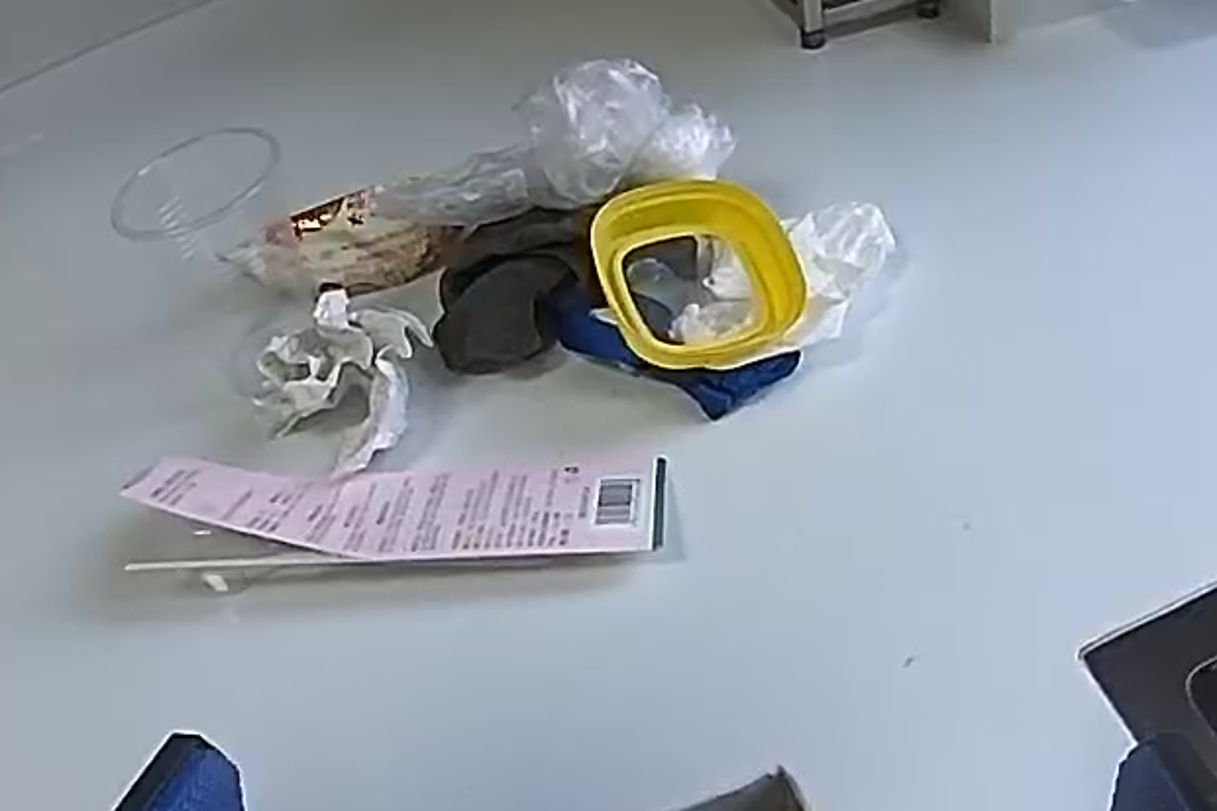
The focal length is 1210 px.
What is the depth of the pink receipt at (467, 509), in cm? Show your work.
Physical span ≈ 17.0 cm
Edges: (154, 509), (660, 509)
Span in the image = 660 - 154 = 506 px
Depth = focal length · physical span / span in the image = 1210 · 17.0 / 506 = 40.7 cm
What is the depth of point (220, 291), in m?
0.53
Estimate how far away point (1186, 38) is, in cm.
57.3
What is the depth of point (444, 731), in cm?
35.6
